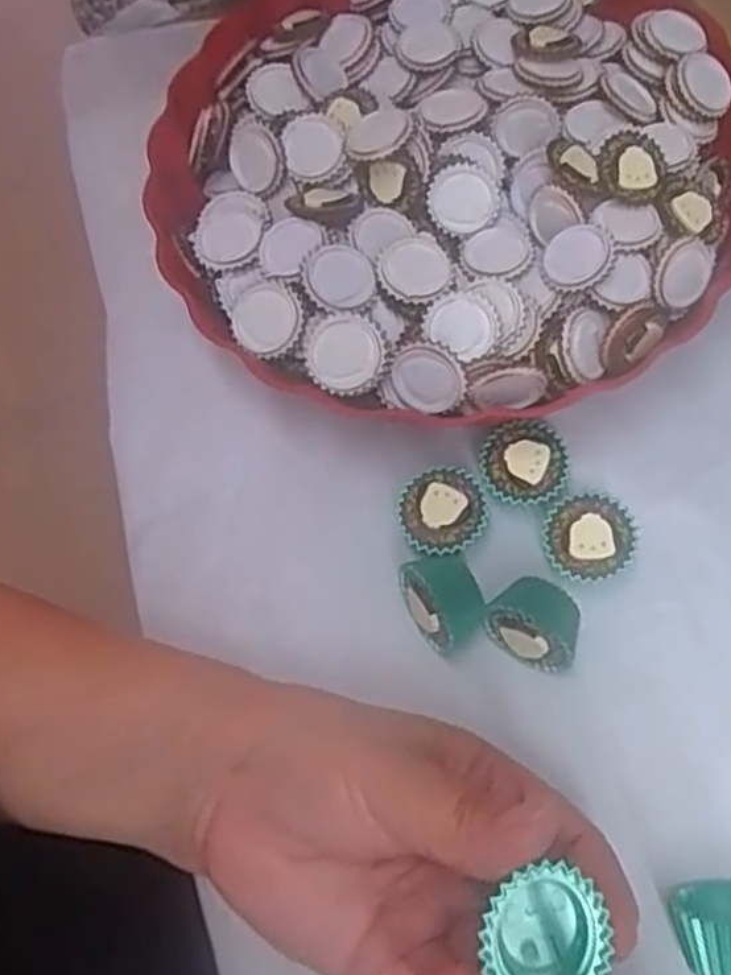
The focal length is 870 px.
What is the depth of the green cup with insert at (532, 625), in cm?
29.8
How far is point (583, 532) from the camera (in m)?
0.304
